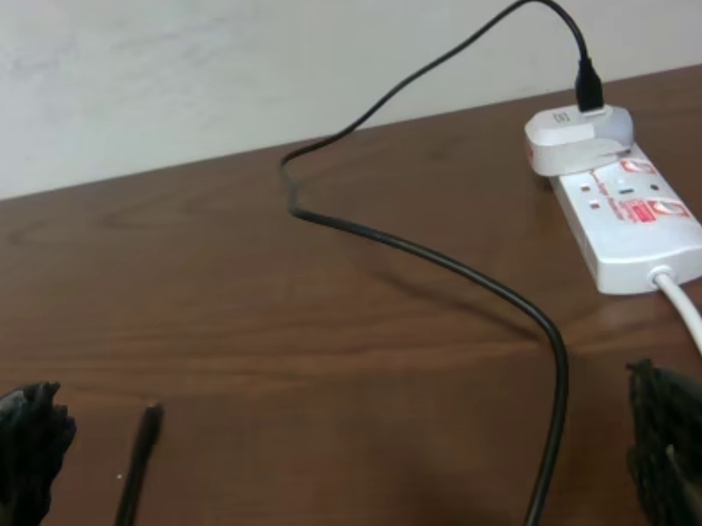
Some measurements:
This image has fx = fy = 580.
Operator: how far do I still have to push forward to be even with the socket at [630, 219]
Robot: Approx. 24.2 centimeters.
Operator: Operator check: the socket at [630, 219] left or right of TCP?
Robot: Easy: right.
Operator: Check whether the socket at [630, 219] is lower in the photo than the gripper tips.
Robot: No.
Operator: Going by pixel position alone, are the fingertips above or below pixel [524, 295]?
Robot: In the photo, the fingertips are below pixel [524, 295].
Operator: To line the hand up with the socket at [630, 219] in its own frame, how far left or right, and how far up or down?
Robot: Move the gripper 17.6 centimeters right and 7.0 centimeters down.
